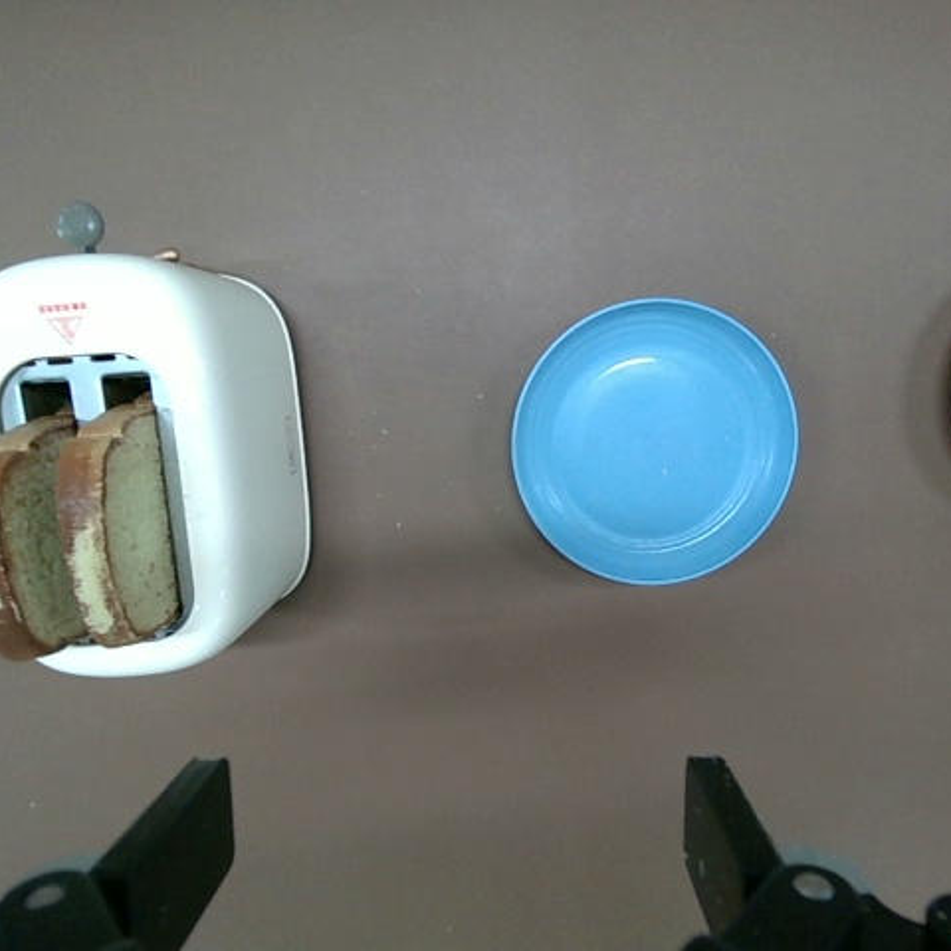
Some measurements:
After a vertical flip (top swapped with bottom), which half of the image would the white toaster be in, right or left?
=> left
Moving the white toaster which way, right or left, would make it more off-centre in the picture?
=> left
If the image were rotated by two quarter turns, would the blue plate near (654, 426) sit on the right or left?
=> left
